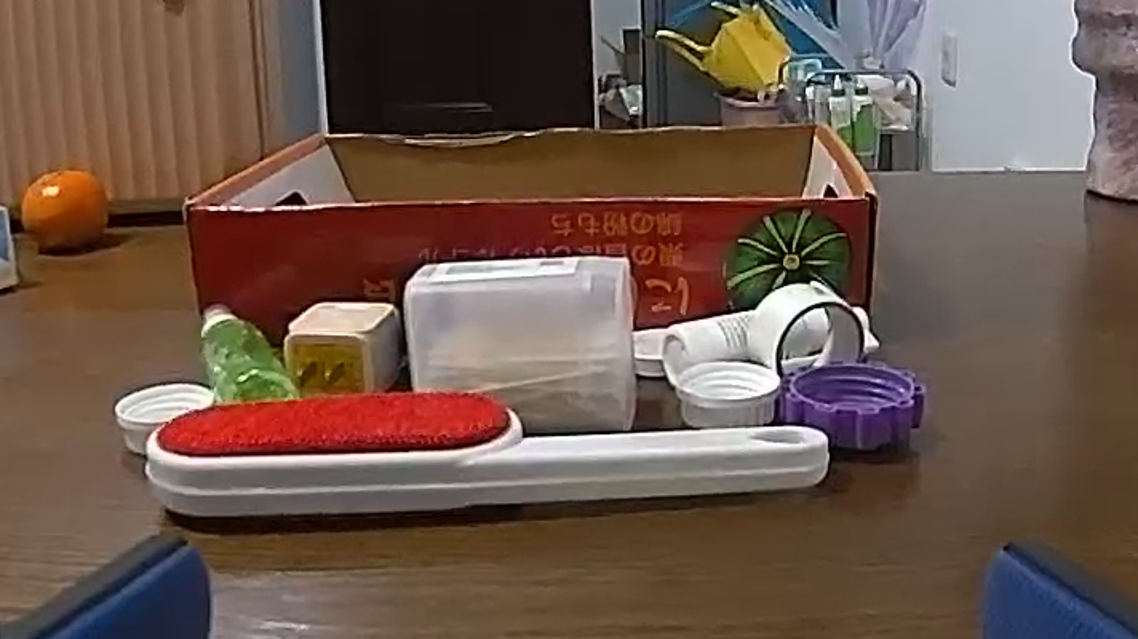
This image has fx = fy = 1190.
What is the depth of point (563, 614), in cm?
33.3
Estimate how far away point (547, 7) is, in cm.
511.7
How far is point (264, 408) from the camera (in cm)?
41.0
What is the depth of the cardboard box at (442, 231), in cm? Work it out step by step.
True span ≈ 32.7 cm
Opposite edges: (190, 239), (875, 219)
Apparent span = √((875 − 190)² + (239 − 219)²) = 685 px
Depth = focal length × true span ÷ apparent span = 1190 × 32.7 ÷ 685 = 56.8 cm
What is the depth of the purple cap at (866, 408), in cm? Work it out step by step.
True span ≈ 5.4 cm
Opposite edges: (779, 408), (923, 408)
Apparent span = 923 − 779 = 144 px
Depth = focal length × true span ÷ apparent span = 1190 × 5.4 ÷ 144 = 44.6 cm
